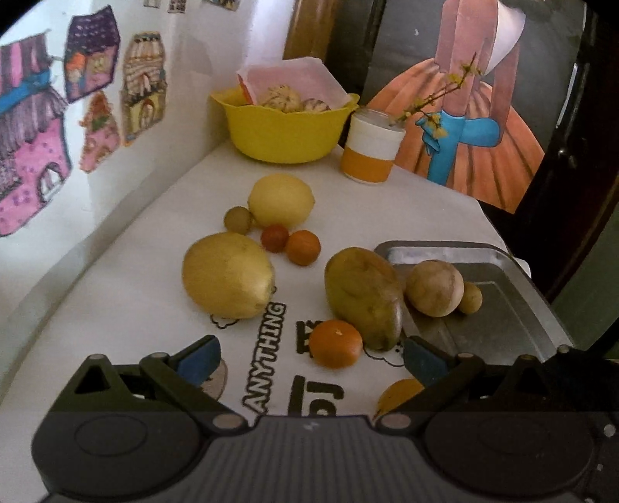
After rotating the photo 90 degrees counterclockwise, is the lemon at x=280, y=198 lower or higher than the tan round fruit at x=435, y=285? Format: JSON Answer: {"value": "lower"}
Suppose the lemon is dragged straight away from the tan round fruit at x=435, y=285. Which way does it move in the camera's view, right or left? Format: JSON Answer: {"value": "left"}
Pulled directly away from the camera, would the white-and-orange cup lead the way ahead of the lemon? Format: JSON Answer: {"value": "yes"}
